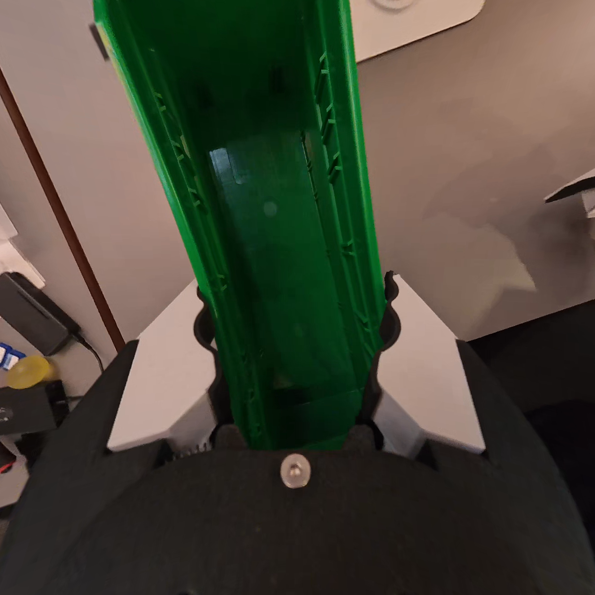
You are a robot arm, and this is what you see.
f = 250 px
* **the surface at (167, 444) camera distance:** 59 mm
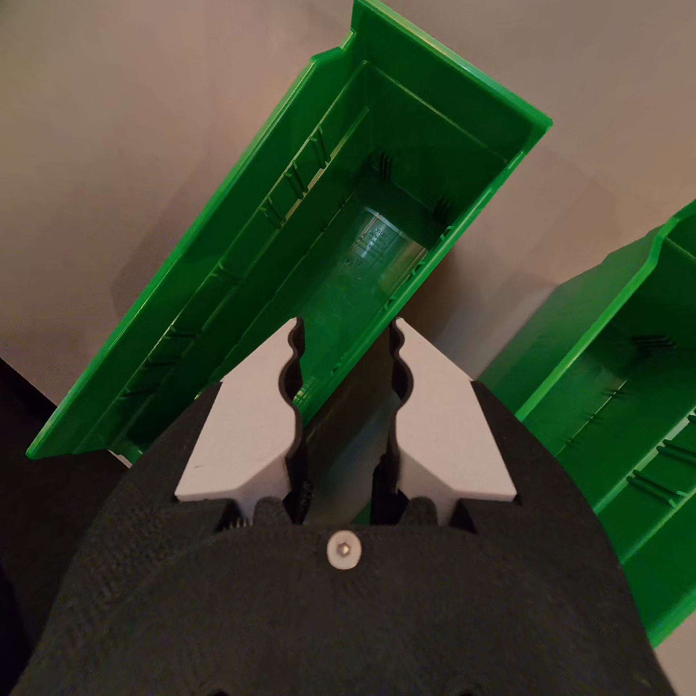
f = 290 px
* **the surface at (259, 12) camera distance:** 241 mm
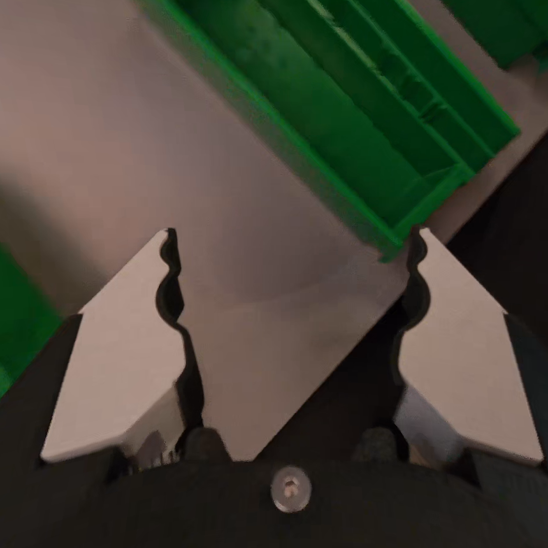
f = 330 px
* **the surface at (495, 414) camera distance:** 62 mm
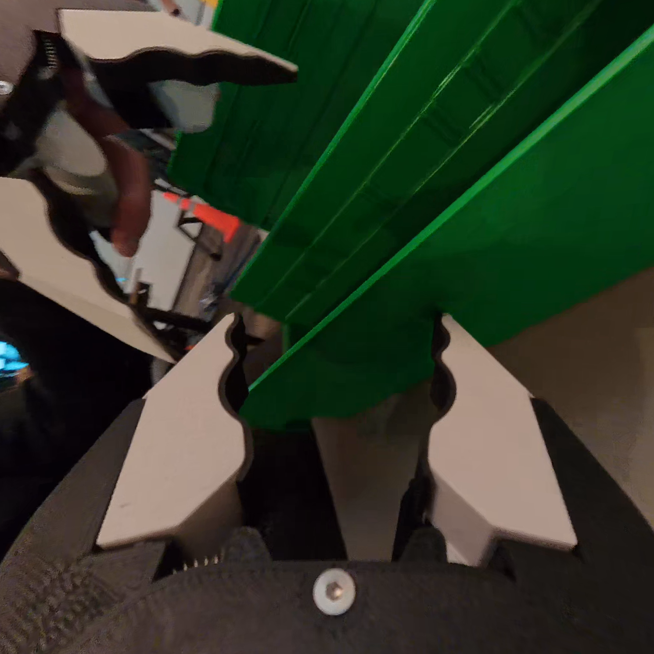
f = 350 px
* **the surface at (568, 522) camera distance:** 59 mm
